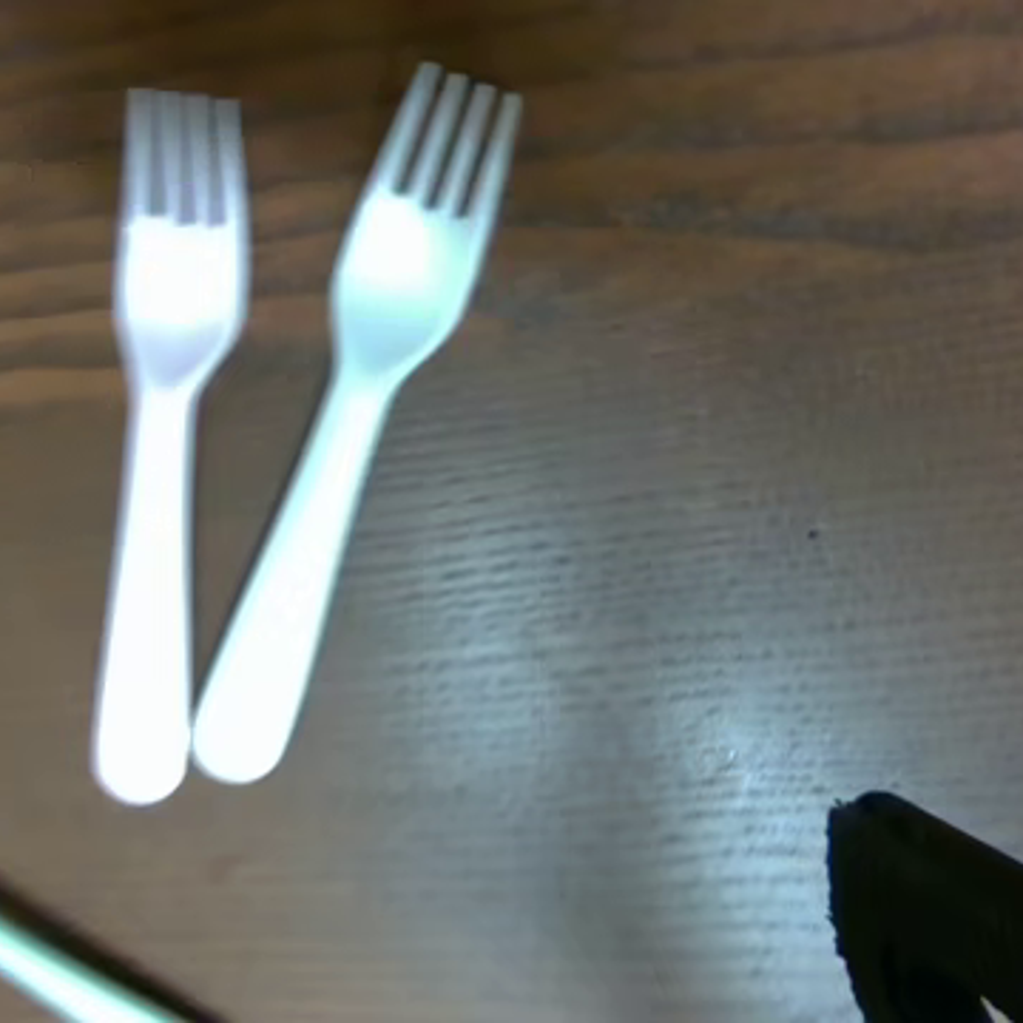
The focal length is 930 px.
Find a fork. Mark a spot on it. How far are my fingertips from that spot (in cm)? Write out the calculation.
Where the fingertips would meet: pixel (374, 839), depth ≈ 9.5 cm
Fork: pixel (413, 251), depth ≈ 18.3 cm
Ahead = object depth - fingertip depth = 18.3 - 9.5 = 8.8 cm
Right of the fingertips ≈ 0.7 cm
Down from the fingertips ≈ -8.5 cm
Straight-line distance = √(ahead² + right² + down²) = √(8.8² + 0.7² + (-8.5)²) = 12.3 cm
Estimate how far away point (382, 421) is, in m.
0.20
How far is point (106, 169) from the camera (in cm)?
18.6
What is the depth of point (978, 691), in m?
0.20
